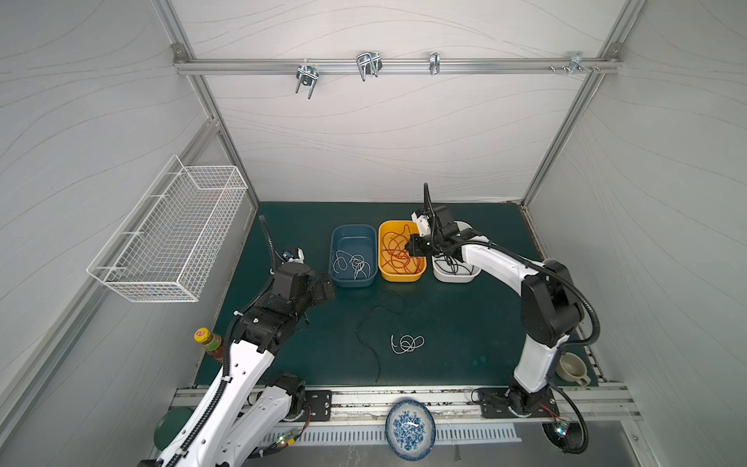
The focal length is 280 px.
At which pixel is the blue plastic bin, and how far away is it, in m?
(353, 251), 1.062 m
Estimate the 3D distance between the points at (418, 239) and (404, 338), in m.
0.304
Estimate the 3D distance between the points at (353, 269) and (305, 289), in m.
0.451
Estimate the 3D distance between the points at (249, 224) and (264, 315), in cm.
78.9
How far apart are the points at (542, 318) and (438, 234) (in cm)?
31.3
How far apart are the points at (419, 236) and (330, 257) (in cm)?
33.1
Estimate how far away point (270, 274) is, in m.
0.545
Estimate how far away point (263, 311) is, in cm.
52.1
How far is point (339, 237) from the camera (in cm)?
106.8
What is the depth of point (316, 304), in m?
0.670
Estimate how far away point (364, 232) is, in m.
1.065
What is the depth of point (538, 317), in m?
0.492
